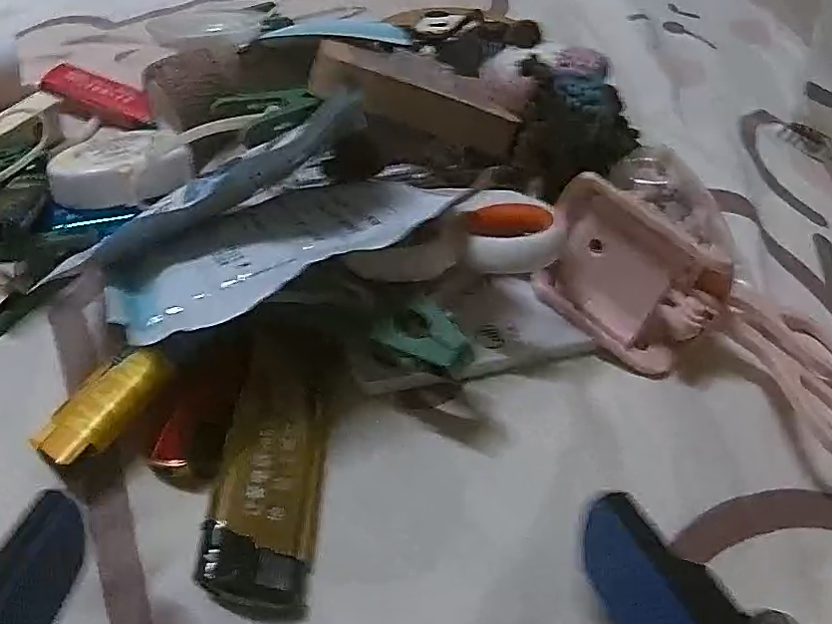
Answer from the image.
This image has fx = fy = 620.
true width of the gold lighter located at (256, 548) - 2.4 cm.
